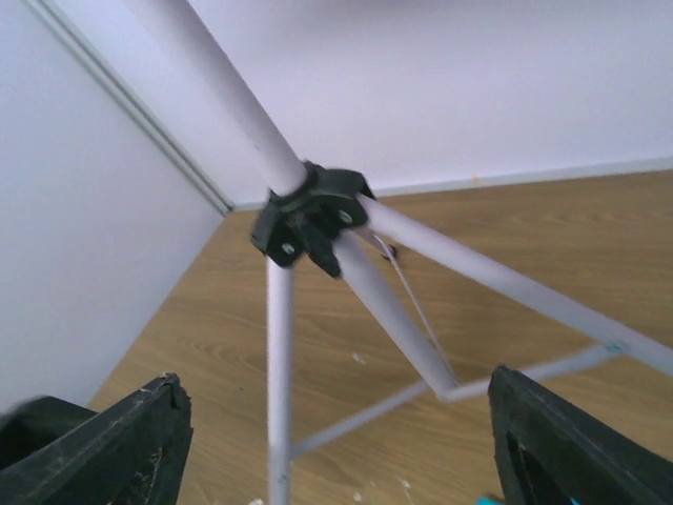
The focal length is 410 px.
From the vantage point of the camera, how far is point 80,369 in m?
0.688

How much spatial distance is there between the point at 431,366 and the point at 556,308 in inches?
4.57

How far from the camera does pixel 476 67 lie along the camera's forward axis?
43.9cm

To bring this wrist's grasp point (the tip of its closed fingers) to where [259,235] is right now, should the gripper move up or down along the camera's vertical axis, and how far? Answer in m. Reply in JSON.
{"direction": "up", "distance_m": 0.042}

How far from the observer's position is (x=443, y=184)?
0.566 meters

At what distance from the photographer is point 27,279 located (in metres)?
0.635

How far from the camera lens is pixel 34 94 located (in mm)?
642

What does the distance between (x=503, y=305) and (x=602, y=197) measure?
15.9 cm

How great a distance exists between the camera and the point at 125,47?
2.149 ft

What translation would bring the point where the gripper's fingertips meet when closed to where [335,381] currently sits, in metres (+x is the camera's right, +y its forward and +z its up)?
(-0.003, 0.343, -0.103)

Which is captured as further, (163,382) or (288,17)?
(288,17)

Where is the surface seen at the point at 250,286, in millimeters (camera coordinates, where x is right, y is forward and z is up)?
(-136, 640, -50)

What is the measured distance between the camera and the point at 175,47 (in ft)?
0.491

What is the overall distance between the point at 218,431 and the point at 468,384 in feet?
0.961

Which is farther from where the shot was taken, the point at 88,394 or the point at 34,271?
the point at 88,394

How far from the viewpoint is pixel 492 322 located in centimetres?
39.2

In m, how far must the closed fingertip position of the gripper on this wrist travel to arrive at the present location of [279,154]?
0.119

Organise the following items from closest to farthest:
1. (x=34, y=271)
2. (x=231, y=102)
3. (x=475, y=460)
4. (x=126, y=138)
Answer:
(x=231, y=102), (x=475, y=460), (x=34, y=271), (x=126, y=138)

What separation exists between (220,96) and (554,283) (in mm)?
348

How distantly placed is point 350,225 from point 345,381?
280mm

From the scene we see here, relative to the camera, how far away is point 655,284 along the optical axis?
33.9cm

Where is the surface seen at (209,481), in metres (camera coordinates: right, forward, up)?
(-0.137, 0.436, -0.243)

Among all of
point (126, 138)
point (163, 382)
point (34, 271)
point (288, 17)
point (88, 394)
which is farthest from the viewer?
point (126, 138)

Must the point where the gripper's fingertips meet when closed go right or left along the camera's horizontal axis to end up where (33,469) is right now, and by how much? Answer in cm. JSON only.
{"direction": "left", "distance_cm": 4.3}

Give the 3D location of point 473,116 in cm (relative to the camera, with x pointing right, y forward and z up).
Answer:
(16.1, 48.6, 16.4)

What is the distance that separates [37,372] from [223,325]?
1.041 feet

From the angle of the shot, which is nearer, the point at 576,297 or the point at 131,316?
the point at 576,297
